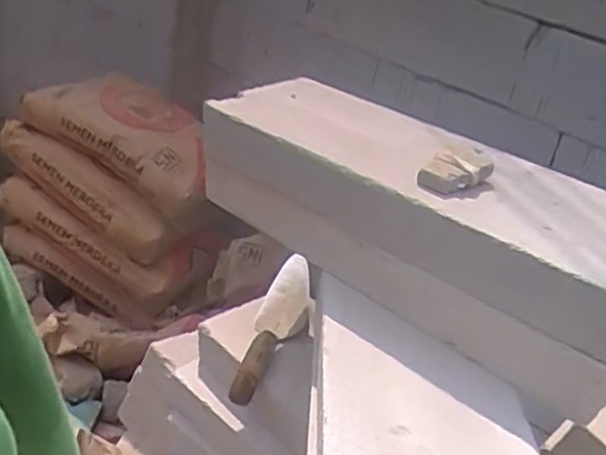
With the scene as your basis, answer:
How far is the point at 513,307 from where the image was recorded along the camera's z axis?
65.0 centimetres

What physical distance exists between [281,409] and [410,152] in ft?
1.31

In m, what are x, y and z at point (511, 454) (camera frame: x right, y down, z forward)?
(0.181, 0.197, 0.590)

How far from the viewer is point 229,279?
1694 millimetres

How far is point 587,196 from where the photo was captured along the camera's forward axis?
2.348 ft

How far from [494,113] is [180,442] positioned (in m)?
0.85

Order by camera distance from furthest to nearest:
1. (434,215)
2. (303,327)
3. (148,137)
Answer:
(148,137) > (303,327) > (434,215)

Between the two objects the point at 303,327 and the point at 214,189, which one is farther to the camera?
the point at 303,327

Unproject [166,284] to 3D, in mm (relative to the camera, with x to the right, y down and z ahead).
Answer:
(-336, 140, 1717)

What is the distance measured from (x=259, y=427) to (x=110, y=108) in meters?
0.98

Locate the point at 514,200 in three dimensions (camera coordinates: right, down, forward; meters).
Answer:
(0.215, -0.028, 0.691)

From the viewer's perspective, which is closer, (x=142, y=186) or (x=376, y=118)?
(x=376, y=118)

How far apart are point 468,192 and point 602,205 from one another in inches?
5.45

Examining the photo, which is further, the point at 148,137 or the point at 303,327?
the point at 148,137

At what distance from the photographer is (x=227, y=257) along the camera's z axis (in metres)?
1.68

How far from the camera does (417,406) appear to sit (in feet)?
2.13

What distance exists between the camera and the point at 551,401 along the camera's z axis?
64.9 centimetres

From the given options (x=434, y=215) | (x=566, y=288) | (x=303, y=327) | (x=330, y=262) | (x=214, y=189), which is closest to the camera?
(x=566, y=288)

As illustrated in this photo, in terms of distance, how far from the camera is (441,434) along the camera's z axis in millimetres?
618

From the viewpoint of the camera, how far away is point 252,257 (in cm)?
168.1

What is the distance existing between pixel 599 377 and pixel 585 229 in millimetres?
144

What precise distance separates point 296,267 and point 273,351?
0.15 meters

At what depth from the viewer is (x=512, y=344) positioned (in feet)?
2.17
